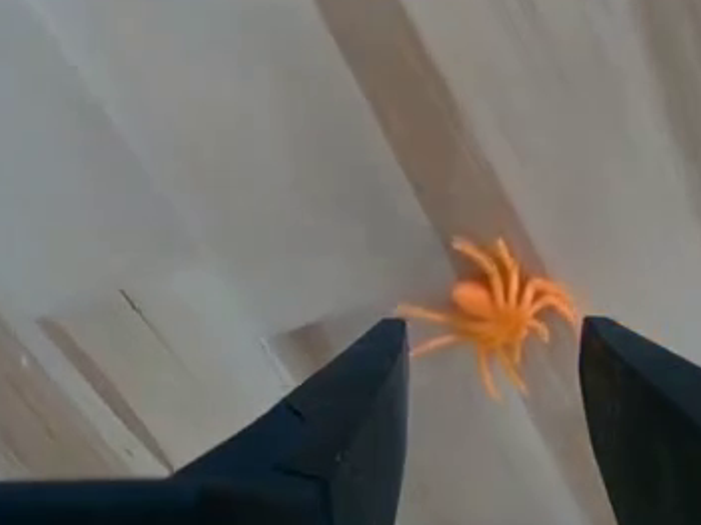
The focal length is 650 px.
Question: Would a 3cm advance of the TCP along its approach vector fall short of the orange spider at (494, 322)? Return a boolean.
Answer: false

